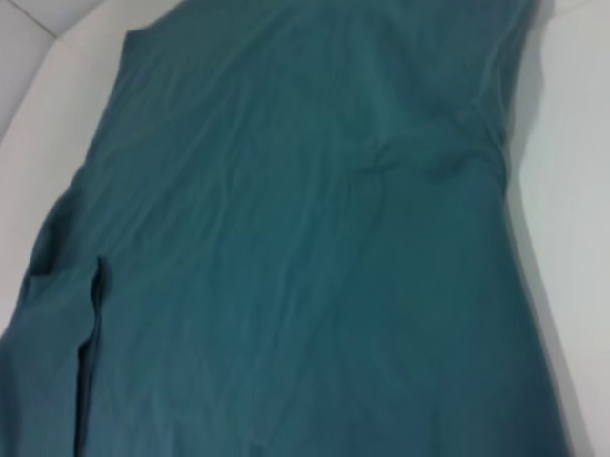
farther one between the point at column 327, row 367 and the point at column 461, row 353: The point at column 327, row 367
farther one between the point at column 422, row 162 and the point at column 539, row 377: The point at column 422, row 162
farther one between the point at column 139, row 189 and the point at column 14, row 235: The point at column 14, row 235
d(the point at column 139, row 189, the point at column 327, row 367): 332 millimeters
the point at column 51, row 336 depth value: 498 millimeters
